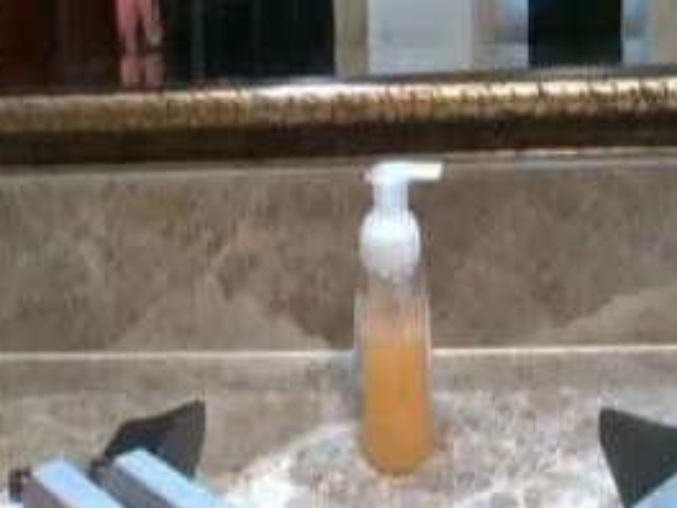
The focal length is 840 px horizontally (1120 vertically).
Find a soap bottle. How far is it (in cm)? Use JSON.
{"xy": [393, 311], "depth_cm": 49.4}
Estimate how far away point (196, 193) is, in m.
0.591
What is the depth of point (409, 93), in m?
0.571
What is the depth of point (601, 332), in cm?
59.9
